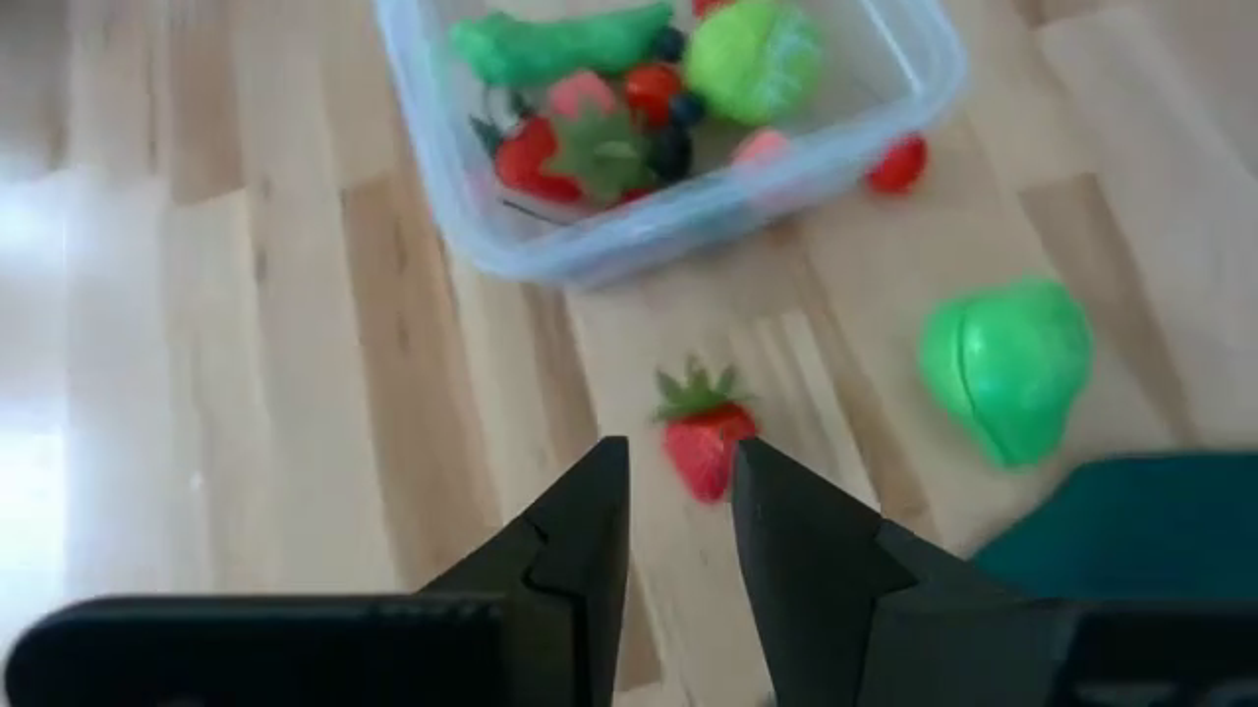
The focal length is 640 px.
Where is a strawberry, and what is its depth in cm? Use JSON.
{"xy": [704, 419], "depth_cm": 21.5}
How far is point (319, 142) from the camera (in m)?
0.296
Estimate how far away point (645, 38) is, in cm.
26.1
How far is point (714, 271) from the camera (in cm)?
25.1
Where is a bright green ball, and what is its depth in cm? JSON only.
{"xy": [753, 55], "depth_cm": 23.0}
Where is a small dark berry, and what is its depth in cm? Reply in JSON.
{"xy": [688, 108], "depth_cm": 24.2}
